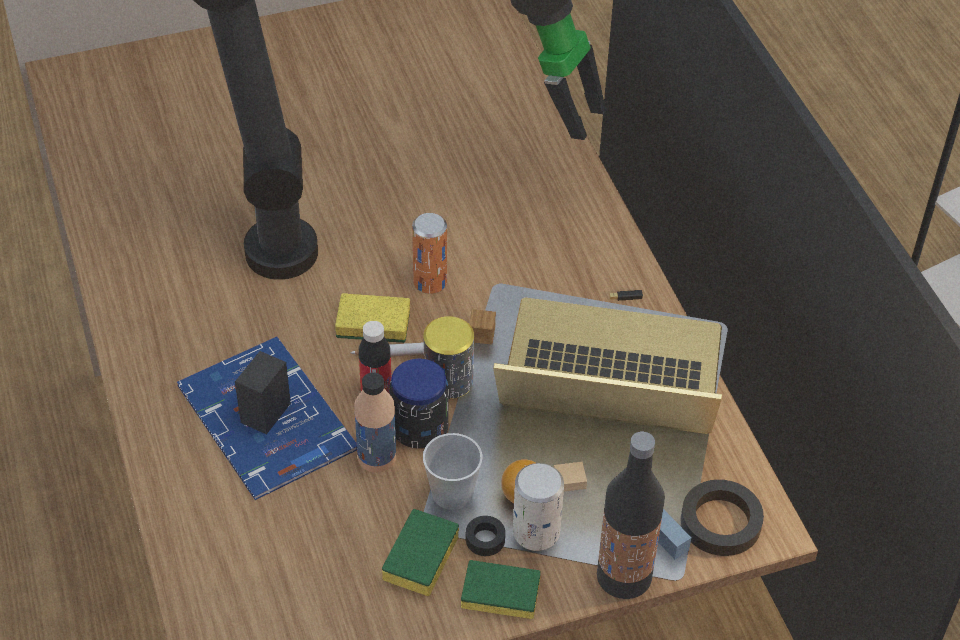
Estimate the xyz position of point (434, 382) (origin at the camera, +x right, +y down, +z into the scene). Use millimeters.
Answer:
(-64, 88, 2417)

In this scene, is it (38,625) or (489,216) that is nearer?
(489,216)

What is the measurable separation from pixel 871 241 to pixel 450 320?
64.8cm

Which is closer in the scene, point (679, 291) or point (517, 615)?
point (517, 615)

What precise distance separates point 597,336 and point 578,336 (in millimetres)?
29

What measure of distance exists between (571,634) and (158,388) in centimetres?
110.5

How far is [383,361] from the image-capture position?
8.085 ft

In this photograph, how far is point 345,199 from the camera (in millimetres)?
2823

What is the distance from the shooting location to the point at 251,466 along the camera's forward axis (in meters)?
2.44

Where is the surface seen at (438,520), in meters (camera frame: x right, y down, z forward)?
(-0.057, 0.277, 2.360)

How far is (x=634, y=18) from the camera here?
3325 mm

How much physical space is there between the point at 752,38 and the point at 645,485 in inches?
39.05

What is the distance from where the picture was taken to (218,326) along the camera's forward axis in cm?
263.4

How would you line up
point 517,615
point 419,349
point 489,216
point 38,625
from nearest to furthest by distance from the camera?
point 517,615, point 419,349, point 489,216, point 38,625

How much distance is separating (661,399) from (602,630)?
3.444ft

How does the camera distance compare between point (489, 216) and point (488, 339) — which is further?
point (489, 216)

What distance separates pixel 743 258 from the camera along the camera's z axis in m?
3.08

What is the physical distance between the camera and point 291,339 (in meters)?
2.62

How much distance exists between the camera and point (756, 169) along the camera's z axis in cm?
292.6

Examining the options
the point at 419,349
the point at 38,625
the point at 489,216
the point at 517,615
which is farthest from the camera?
the point at 38,625

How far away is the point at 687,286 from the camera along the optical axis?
339.0cm

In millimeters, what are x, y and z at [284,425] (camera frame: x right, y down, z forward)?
(-286, 154, 2496)

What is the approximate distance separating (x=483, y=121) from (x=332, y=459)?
76.6 cm
